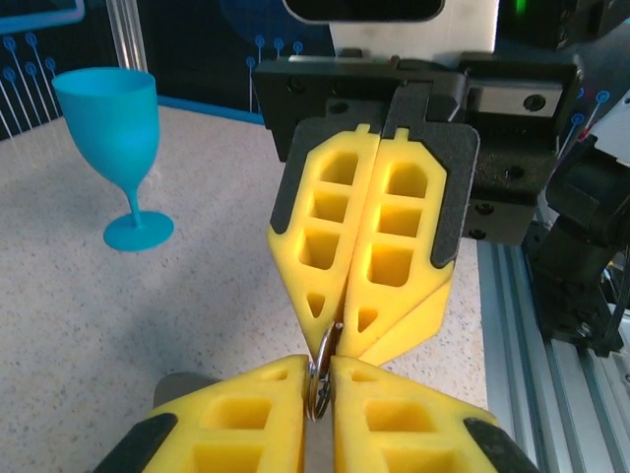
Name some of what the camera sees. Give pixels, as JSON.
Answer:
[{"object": "keyring", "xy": [317, 378]}]

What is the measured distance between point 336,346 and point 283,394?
2.6 cm

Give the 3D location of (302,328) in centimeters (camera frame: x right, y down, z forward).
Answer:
(-0.3, 2.3, 9.7)

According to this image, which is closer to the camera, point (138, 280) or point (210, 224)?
point (138, 280)

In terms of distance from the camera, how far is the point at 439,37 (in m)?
0.12

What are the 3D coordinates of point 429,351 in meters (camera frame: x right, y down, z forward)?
(0.100, 0.101, 0.334)

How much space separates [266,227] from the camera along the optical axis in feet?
1.51

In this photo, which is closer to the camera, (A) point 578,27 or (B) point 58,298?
(A) point 578,27

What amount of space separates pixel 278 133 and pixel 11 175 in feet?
1.74

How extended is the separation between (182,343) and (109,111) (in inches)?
7.92

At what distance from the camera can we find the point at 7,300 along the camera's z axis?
34.2 cm

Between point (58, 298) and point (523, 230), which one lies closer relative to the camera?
point (523, 230)

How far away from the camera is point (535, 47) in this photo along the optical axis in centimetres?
18.5

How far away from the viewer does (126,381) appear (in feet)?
0.95

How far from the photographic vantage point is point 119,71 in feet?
1.20

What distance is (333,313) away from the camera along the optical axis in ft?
0.31

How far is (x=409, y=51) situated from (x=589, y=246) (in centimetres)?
34.9

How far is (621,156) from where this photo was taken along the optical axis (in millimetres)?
326
